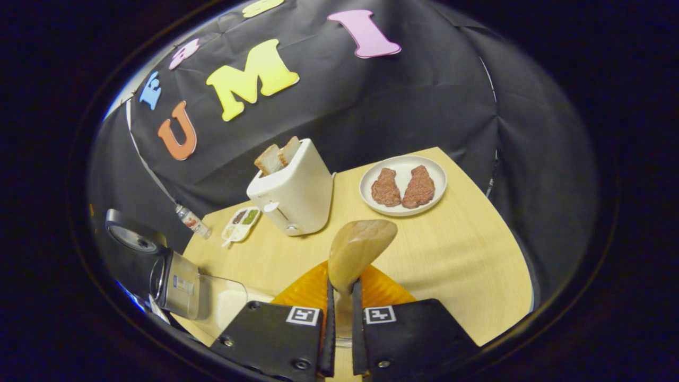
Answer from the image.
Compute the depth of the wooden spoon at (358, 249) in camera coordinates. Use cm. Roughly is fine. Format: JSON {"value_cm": 9}
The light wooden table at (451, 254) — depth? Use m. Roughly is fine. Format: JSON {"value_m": 0.21}
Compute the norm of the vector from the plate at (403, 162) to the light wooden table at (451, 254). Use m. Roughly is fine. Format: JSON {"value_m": 0.30}
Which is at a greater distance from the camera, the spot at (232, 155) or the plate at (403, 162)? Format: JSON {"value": "spot at (232, 155)"}
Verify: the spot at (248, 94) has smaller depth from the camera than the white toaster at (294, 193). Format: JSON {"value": false}
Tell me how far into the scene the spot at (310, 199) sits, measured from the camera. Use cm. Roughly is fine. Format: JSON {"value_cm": 33}
